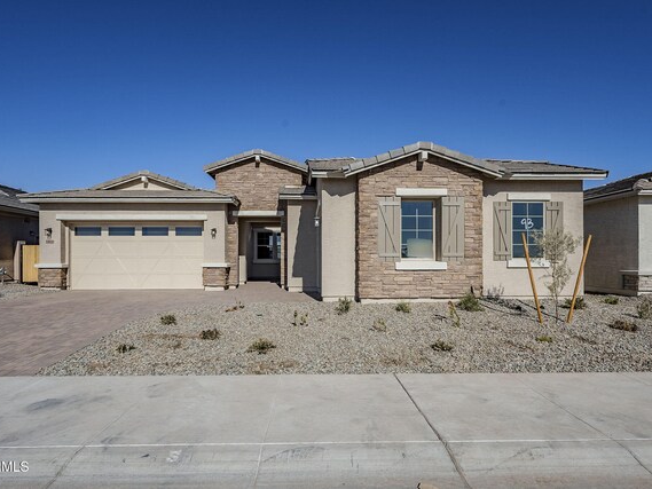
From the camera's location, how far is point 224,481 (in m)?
3.36

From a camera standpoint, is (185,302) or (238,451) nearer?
(238,451)

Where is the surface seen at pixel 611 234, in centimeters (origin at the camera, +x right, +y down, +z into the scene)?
(982, -36, 1425)

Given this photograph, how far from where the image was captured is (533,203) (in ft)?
40.6

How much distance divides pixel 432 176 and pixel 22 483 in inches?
421

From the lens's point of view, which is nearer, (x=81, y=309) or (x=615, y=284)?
(x=81, y=309)

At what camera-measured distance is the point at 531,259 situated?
12.2 metres

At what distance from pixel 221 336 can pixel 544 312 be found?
8004mm

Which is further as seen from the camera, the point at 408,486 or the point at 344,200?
the point at 344,200

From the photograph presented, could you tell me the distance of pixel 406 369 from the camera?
6.16 metres

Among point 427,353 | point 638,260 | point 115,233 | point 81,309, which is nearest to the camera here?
point 427,353

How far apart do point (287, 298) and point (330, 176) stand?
4317 mm

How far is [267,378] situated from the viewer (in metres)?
5.63

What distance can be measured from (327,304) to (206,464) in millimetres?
8204

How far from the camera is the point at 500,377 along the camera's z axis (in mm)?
5812

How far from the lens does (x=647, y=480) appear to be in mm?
3492

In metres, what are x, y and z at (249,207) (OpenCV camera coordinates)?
(-3.53, -1.68, 18.39)

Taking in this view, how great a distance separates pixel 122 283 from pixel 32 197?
4.69 meters

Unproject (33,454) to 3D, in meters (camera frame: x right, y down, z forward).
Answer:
(-2.66, 1.91, 3.58)

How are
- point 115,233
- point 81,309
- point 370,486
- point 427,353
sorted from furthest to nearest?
1. point 115,233
2. point 81,309
3. point 427,353
4. point 370,486

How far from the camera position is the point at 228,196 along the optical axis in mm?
15710

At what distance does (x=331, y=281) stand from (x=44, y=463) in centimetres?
891

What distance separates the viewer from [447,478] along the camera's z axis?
11.3 feet
